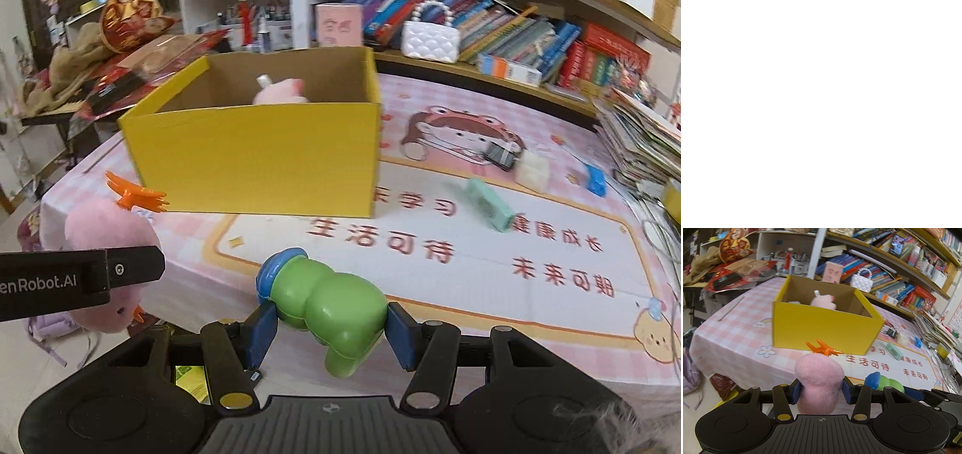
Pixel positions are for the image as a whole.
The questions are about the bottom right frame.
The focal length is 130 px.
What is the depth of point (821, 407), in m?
0.124
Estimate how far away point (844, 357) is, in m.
0.336
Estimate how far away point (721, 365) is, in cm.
30.8
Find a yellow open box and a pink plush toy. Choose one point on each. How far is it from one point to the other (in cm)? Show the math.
Yellow open box: pixel (822, 327), depth ~ 26.9 cm
Pink plush toy: pixel (819, 377), depth ~ 12.4 cm
Difference in the image plane ~ 7.2 cm
Depth difference = 26.9 - 12.4 = 14.5 cm
Total distance = sqrt(difference in the image plane**2 + depth difference**2) = sqrt(7.2**2 + 14.5**2) = 16.2 cm
